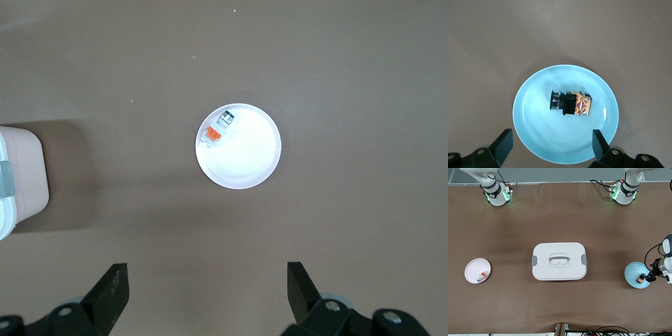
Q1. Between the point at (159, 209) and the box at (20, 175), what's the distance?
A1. 28.0 cm

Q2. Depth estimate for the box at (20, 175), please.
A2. 52.3 cm

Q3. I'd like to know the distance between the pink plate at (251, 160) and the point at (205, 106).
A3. 15.7 cm

